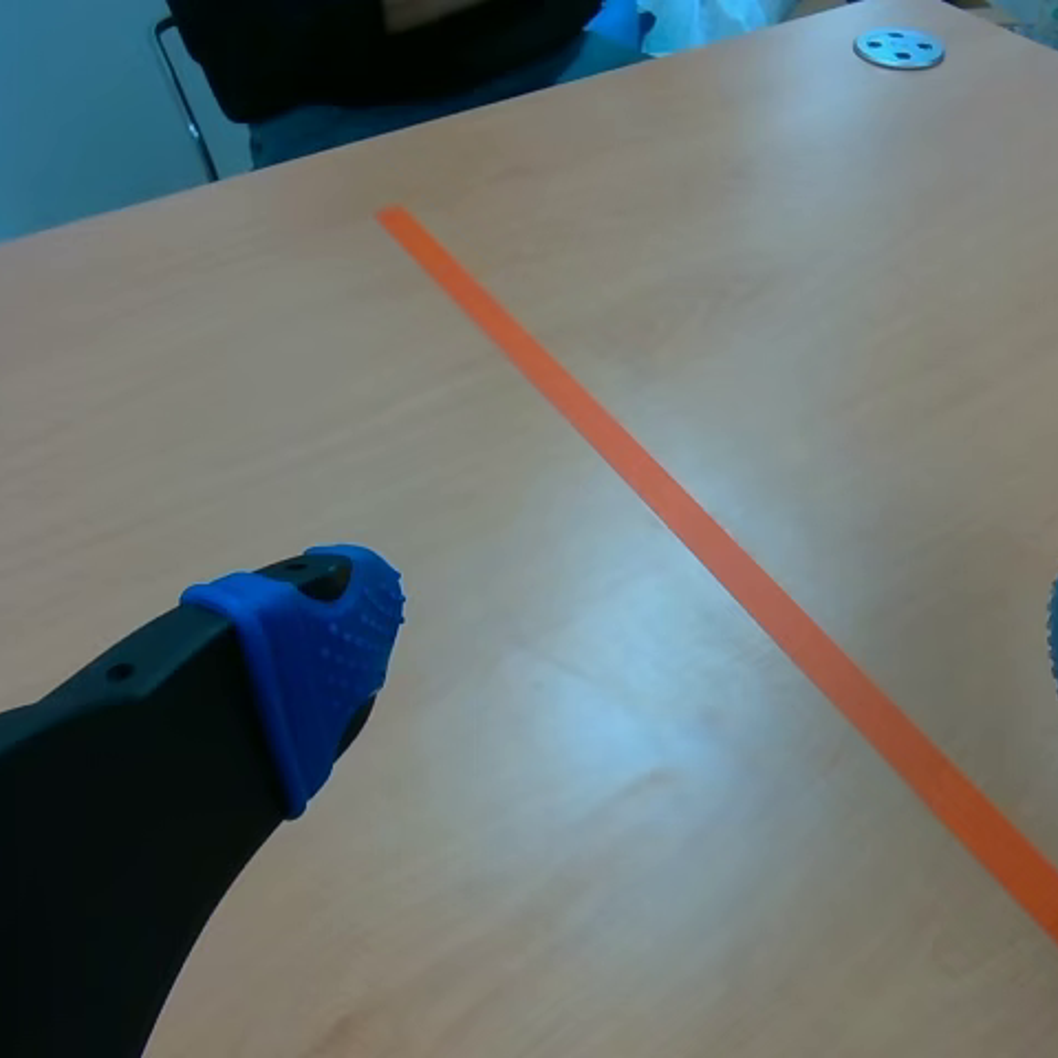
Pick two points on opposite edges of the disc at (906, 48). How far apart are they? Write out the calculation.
True size ≈ 8.0 cm
Edges: (854, 48), (944, 48)
Apparent size = 944 − 854 = 90 px
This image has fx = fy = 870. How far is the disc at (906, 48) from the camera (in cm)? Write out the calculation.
Depth = focal length × true size / apparent size = 870 × 8.0 / 90 = 77.3 cm
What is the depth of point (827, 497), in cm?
41.1
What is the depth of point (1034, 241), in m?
0.56
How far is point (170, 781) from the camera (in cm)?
8.0
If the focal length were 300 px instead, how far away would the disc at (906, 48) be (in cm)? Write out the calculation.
Depth = focal length × true size / apparent size = 300 × 8.0 / 90 = 26.7 cm
